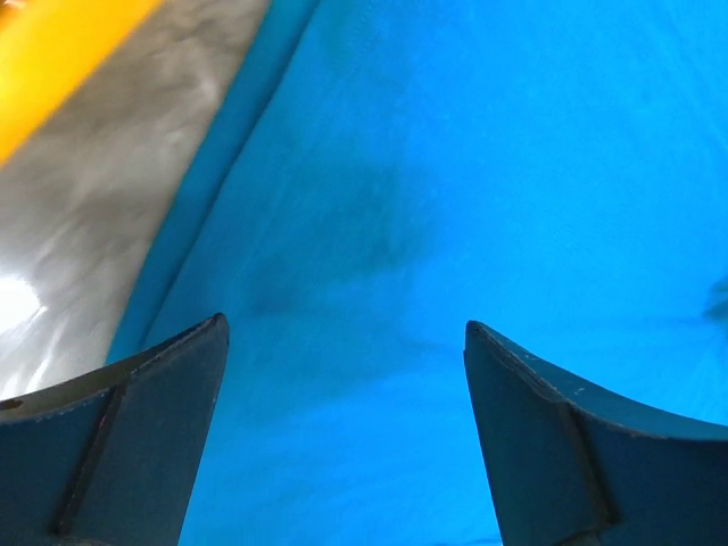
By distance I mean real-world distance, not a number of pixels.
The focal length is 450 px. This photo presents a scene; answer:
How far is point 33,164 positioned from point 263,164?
0.064 meters

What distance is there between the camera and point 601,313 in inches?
11.26

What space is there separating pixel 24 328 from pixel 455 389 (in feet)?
0.633

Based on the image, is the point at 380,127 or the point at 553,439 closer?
the point at 553,439

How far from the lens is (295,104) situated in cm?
14.9

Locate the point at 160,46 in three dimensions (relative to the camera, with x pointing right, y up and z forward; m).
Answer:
(-0.057, 0.065, 0.125)

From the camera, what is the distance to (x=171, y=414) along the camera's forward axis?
0.350 ft

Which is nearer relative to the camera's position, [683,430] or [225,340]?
[683,430]

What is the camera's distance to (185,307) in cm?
15.5

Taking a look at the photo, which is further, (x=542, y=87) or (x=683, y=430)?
(x=542, y=87)

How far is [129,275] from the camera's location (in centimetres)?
14.3

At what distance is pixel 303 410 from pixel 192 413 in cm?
8.2

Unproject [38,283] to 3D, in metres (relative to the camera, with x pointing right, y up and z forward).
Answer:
(-0.097, -0.002, 0.131)

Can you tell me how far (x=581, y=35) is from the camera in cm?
19.6

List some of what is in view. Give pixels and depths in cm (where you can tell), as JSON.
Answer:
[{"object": "yellow tray", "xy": [57, 58]}, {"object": "teal-blue t-shirt", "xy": [455, 171], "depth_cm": 19.0}]

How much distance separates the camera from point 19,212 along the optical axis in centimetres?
12.3

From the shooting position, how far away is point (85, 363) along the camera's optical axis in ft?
0.478

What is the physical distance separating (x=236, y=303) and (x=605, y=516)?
131 mm
